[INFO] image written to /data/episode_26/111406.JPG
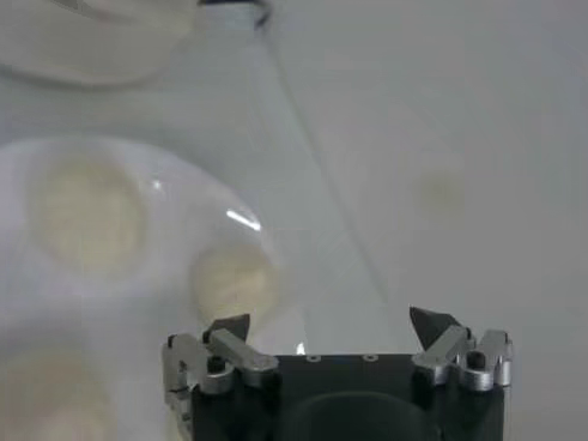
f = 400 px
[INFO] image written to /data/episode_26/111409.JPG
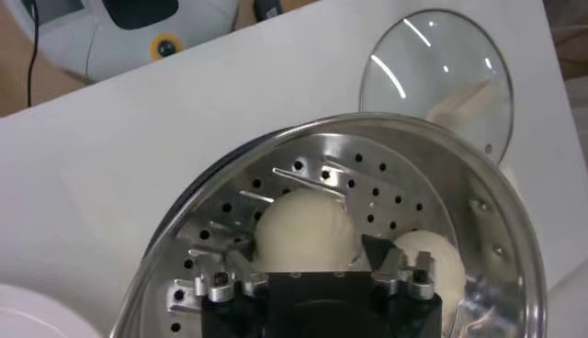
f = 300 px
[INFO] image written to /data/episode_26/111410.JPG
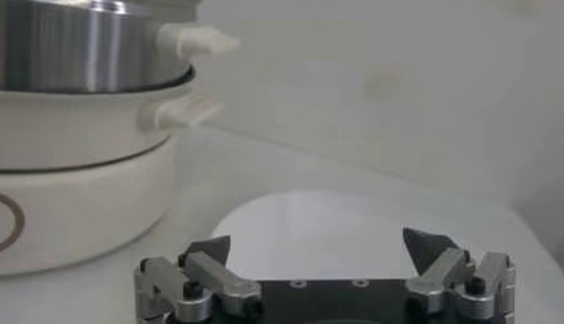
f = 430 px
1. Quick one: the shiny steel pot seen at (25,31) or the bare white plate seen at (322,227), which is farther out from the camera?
The bare white plate
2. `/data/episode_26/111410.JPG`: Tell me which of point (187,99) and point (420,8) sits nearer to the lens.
Point (187,99)
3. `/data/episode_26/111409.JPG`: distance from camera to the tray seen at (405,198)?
27.3 cm
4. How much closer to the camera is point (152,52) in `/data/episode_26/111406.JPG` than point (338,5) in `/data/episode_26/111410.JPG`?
18.6 cm
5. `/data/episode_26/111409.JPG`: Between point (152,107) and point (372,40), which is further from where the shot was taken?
Point (372,40)
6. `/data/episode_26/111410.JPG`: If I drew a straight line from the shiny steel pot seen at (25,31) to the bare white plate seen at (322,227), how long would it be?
33.1 cm
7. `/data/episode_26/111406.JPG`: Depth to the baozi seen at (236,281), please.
38.4 cm
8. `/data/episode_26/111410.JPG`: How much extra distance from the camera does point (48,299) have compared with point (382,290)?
16.4 cm
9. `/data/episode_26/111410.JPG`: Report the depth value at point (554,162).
65.6 cm
